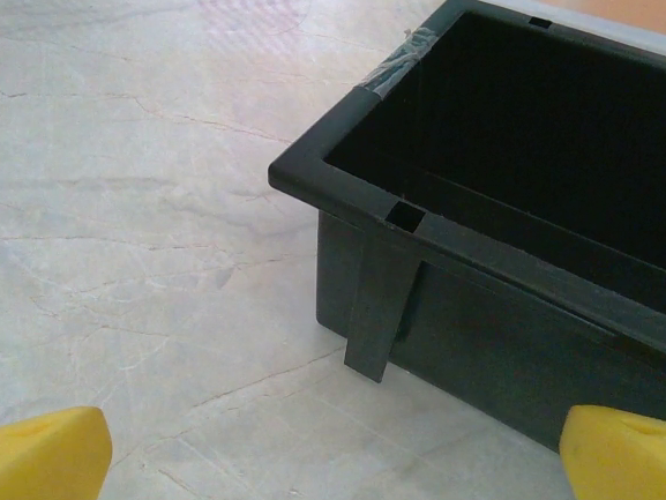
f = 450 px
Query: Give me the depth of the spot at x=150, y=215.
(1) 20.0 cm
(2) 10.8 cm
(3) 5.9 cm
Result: 1
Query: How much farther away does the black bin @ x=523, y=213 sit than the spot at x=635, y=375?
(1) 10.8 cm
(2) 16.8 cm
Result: 1
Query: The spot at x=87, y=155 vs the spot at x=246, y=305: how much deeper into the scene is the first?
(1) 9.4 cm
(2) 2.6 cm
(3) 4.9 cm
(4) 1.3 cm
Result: 3
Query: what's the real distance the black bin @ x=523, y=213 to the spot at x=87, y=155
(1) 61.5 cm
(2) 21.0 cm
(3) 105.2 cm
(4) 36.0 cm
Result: 2
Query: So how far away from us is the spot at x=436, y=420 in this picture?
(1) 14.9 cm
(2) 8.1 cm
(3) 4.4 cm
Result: 1
